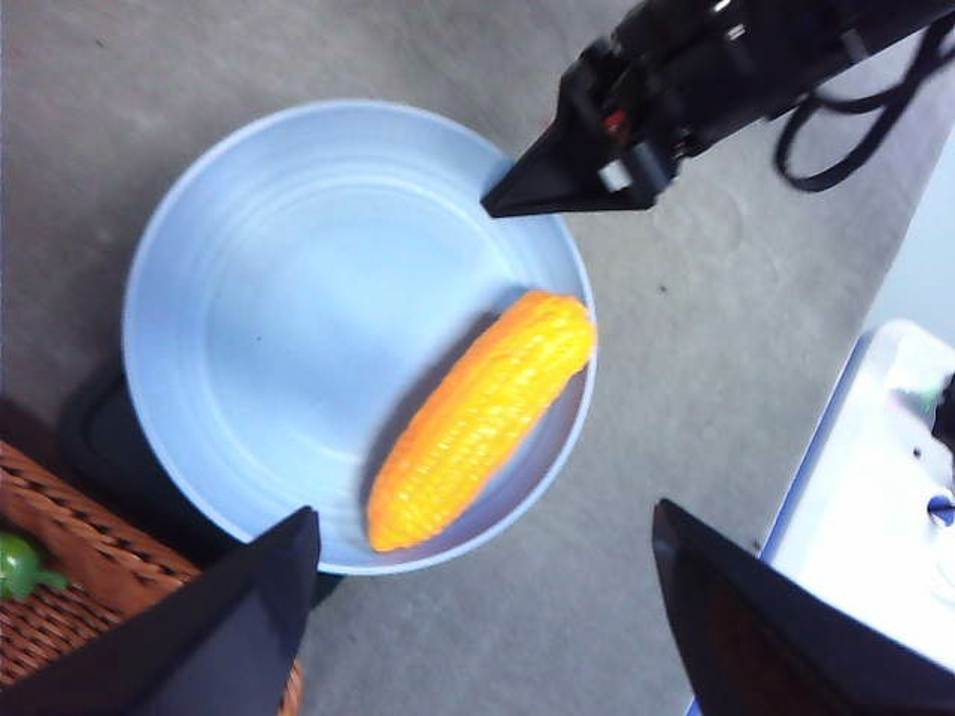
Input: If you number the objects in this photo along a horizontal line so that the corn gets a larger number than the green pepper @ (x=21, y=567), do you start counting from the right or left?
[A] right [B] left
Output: B
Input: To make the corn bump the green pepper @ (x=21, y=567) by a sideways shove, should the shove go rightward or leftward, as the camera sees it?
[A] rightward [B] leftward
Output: B
